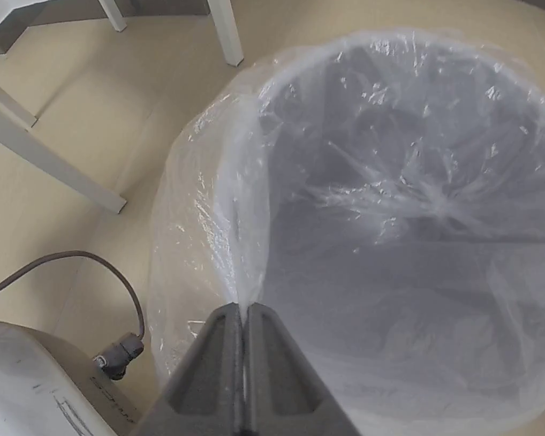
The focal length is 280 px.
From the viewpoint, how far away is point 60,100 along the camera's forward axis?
0.484m

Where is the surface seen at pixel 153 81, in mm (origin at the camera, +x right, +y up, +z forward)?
(-236, 267, 473)

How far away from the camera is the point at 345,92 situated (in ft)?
0.570

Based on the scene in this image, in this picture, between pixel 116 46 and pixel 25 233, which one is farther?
pixel 116 46

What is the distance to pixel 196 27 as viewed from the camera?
0.508 meters

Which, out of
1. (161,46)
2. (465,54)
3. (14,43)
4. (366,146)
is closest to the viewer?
(465,54)

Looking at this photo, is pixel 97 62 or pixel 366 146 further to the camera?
pixel 97 62

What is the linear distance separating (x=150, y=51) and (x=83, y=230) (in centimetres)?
40.2

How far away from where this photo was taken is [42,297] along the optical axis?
0.373 meters

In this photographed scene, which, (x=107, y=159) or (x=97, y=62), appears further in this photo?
(x=97, y=62)

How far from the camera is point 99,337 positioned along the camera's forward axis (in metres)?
0.351

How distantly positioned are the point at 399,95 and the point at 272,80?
9.8 centimetres

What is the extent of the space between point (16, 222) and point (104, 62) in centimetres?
40.4

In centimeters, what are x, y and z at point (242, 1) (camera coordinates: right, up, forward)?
(-6.1, 50.3, 52.3)

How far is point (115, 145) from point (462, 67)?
505 millimetres

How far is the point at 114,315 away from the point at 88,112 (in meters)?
0.404

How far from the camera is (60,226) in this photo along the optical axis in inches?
15.95

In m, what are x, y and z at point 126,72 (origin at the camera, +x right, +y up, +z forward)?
(-0.310, 0.303, 0.485)

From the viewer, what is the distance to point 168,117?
1.464 feet

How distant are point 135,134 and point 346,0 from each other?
1.774 ft

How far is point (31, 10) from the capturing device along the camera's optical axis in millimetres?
535

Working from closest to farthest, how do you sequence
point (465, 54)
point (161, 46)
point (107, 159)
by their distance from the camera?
point (465, 54) → point (107, 159) → point (161, 46)

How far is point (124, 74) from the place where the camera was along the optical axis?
0.484 m
